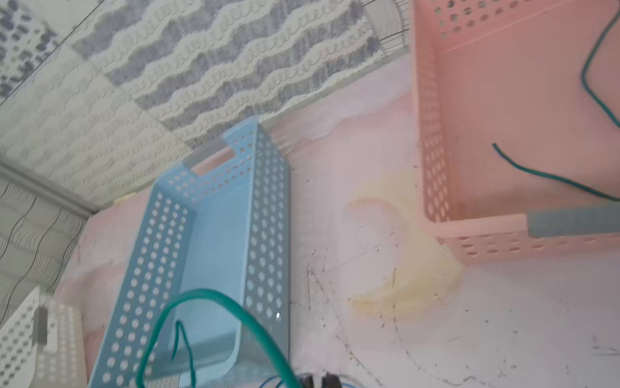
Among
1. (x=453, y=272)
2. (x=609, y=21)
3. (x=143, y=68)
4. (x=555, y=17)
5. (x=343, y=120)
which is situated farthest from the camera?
(x=143, y=68)

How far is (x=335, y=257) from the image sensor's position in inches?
14.35

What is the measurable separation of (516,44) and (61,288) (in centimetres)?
88.7

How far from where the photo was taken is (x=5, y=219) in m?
0.735

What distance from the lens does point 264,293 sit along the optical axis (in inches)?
12.83

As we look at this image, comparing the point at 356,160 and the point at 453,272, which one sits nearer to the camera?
the point at 453,272

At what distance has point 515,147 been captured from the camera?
0.309 m

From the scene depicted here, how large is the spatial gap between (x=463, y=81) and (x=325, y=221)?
0.214 meters

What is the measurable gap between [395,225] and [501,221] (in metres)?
0.143

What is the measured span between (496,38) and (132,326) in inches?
20.86

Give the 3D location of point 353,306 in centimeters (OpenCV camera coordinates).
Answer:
(4.2, 10.1, 32.4)

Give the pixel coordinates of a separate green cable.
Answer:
[192,364]

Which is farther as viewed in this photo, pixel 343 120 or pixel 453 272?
pixel 343 120

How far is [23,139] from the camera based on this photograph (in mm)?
697

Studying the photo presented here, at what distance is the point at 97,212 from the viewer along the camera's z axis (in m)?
0.820

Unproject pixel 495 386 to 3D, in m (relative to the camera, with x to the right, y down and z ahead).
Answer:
(0.130, 0.126, 0.233)

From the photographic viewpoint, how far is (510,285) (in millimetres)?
260

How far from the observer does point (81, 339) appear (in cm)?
55.9
